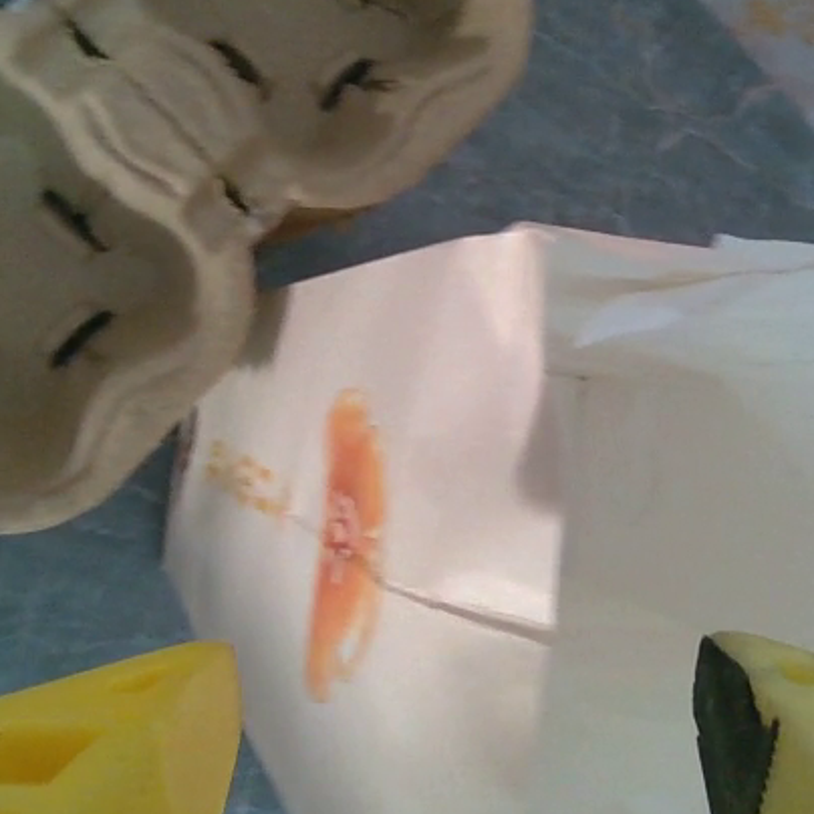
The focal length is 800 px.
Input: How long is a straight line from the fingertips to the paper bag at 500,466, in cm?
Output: The fingertips are 3.0 cm from the paper bag at 500,466.
